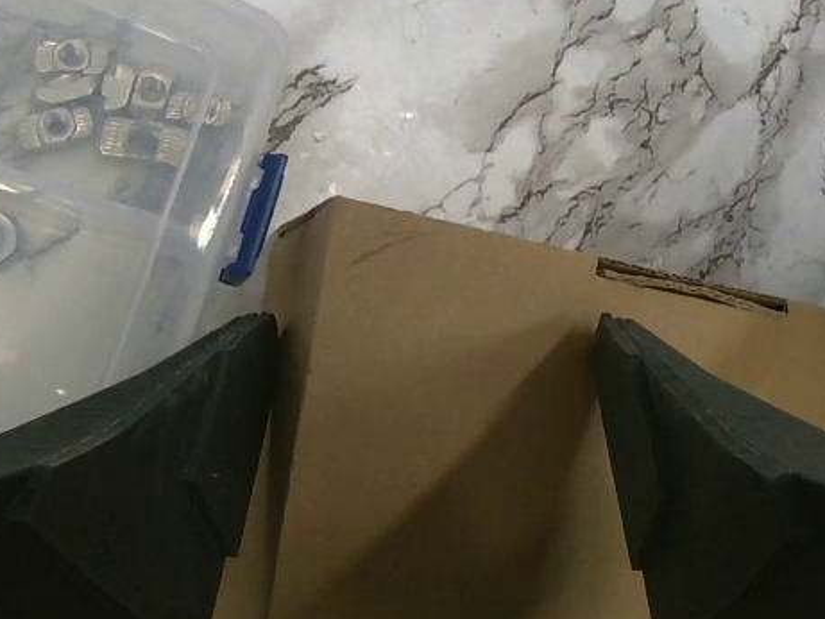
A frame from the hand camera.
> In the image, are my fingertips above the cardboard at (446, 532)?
Yes.
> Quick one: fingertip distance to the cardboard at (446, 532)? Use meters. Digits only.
0.04
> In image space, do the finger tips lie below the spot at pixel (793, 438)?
No.
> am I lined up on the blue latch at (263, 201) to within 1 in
No.
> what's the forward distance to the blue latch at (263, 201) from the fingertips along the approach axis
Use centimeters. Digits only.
4
